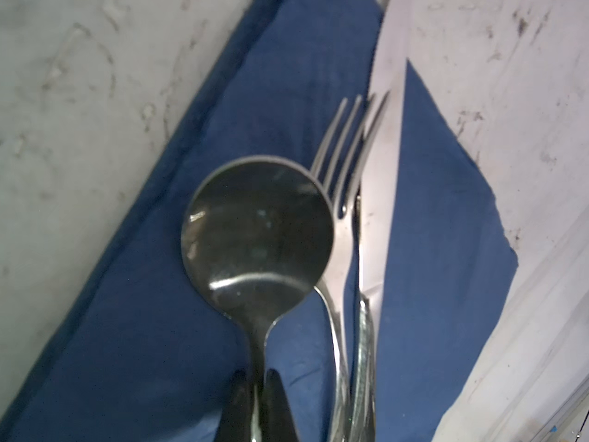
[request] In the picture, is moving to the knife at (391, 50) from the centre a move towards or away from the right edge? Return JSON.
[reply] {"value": "towards"}
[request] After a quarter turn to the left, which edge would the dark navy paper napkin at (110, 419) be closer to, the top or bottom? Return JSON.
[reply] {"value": "bottom"}
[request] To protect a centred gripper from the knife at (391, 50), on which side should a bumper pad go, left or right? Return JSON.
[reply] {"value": "right"}
